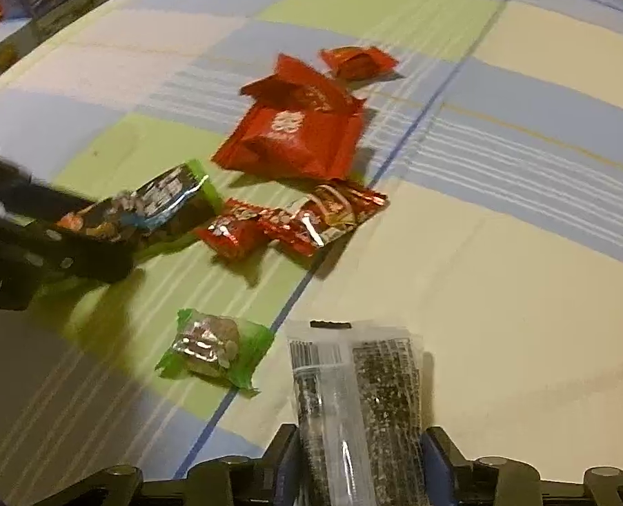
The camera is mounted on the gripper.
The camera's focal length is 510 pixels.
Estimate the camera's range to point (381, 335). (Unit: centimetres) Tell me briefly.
The range from the camera to point (381, 335) is 15.3 centimetres.
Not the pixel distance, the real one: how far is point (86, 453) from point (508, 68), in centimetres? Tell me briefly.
Between point (86, 453) and point (508, 68), the distance is 34.0 centimetres.
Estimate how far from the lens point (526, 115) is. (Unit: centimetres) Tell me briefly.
Relative to the camera, point (526, 115) sits at a depth of 28.9 centimetres.
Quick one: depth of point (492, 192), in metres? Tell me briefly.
In camera coordinates, point (492, 192) has a depth of 0.244 metres.
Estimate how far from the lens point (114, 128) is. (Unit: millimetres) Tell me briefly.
The estimated depth of point (114, 128) from the camera is 311 millimetres.
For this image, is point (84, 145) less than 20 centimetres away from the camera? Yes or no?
No.
